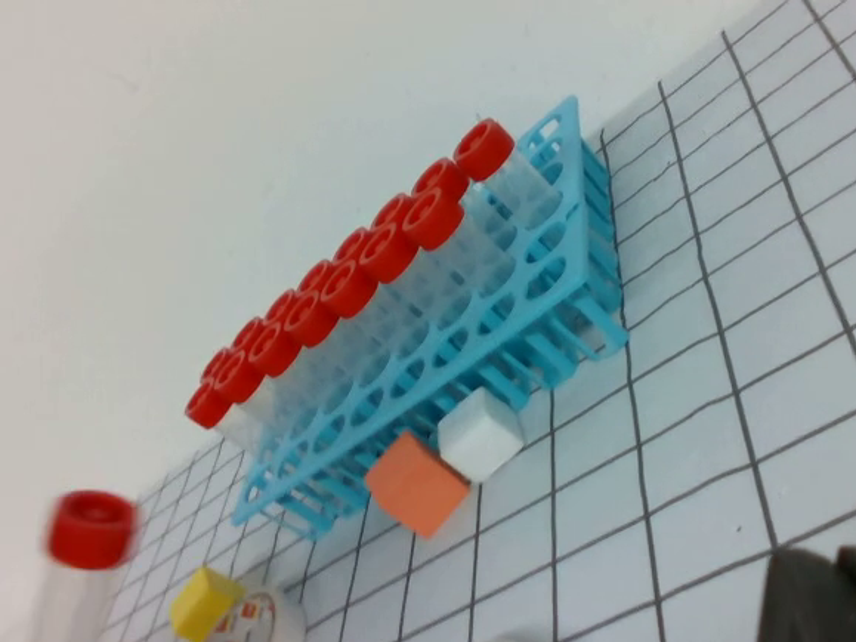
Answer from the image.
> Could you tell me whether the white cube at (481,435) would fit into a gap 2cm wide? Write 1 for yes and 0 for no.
0
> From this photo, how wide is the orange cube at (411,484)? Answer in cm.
4.9
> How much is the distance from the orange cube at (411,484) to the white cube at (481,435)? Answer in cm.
4.4
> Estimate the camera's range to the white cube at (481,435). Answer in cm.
44.4
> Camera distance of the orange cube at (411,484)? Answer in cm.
45.3
